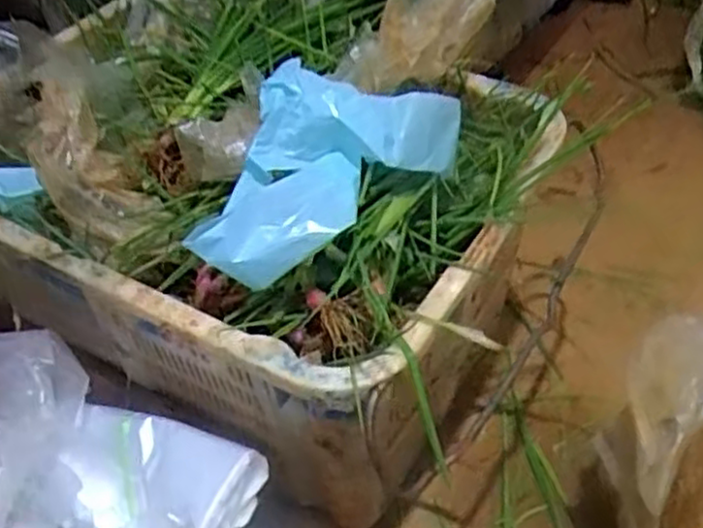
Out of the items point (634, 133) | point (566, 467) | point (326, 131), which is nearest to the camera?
point (326, 131)

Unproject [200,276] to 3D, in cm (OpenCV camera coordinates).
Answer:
(-14.6, 1.2, 71.7)

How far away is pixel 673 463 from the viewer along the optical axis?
631 mm

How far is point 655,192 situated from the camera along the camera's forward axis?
4.112 ft

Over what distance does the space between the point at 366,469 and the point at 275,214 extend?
0.901 ft

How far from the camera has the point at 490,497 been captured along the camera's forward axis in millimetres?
897

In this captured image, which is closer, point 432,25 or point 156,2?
point 432,25

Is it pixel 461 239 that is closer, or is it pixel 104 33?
pixel 461 239

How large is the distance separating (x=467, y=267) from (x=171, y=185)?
1.074ft

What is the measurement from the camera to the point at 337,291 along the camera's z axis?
63.7 cm

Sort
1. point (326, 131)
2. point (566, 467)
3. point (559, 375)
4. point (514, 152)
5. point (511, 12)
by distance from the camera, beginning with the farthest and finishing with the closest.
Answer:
point (511, 12), point (559, 375), point (566, 467), point (514, 152), point (326, 131)

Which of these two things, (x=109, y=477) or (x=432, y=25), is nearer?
(x=432, y=25)

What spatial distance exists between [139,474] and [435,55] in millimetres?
535

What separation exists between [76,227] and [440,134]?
38.2 centimetres

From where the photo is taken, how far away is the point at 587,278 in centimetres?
110.4

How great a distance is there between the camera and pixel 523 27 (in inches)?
50.21

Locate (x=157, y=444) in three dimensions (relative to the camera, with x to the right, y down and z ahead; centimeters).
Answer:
(-20.7, 19.2, 79.1)

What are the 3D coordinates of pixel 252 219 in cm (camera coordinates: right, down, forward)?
(-8.6, -3.8, 64.6)

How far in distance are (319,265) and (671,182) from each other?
833 mm

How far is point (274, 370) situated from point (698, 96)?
1085 millimetres

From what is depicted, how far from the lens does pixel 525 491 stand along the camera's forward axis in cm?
89.8

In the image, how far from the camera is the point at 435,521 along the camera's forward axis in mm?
879

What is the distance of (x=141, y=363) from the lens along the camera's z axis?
81.7 centimetres
